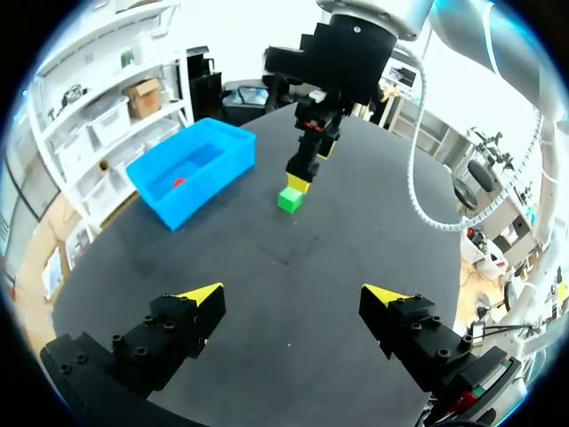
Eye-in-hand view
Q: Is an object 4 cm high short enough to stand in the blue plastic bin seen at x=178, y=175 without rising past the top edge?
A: yes
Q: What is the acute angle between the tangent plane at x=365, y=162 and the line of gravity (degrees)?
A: 90 deg
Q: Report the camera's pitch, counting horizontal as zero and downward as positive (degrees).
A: 52 deg
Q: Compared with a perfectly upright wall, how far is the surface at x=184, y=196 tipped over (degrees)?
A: 4 deg
